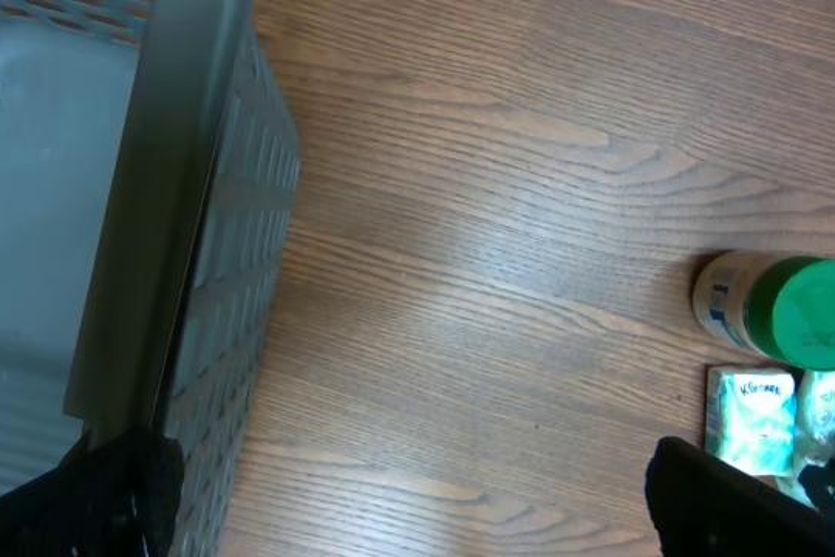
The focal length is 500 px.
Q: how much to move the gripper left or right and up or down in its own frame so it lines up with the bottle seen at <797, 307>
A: 22.3 centimetres right; 6.8 centimetres down
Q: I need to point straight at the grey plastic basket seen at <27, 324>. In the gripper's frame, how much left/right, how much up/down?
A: 27.8 centimetres left; 11.6 centimetres down
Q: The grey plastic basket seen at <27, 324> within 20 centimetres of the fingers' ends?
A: no
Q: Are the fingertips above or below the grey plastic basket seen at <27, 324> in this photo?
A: below
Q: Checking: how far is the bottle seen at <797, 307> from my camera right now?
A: 28.5 centimetres
